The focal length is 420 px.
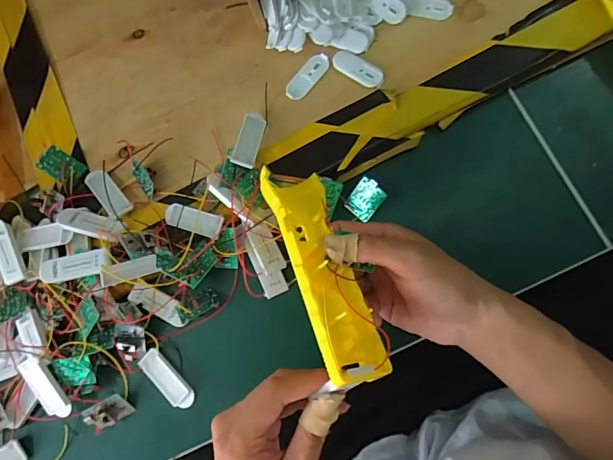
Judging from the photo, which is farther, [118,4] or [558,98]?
[118,4]

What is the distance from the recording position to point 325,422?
0.260 meters

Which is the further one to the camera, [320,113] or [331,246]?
[320,113]

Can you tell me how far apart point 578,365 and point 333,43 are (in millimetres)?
324

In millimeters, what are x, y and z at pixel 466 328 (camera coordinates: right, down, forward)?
(112, 69, 292)

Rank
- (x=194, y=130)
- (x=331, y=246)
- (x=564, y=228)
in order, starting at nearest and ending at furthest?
1. (x=331, y=246)
2. (x=564, y=228)
3. (x=194, y=130)

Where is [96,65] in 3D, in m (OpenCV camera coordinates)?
(-0.208, -0.162, 0.411)

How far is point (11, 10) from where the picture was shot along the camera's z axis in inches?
17.20

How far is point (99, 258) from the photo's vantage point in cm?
35.1

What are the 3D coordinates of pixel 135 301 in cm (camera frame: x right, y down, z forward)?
(-15.2, 6.3, 37.0)

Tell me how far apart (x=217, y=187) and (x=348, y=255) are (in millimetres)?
141

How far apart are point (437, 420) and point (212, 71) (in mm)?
433

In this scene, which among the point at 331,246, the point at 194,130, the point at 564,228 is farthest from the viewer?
the point at 194,130

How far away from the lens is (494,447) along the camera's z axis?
34.0 cm

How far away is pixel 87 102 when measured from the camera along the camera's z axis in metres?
0.408

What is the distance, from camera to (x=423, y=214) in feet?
1.209

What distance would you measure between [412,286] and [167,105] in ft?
0.942

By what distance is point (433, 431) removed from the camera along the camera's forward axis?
17.39 inches

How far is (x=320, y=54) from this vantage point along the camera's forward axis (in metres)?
0.379

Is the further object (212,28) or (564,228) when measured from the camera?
(212,28)

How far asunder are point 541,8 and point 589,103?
0.303 ft

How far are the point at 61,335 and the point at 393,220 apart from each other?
31.1 cm

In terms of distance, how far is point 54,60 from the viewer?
1.369ft
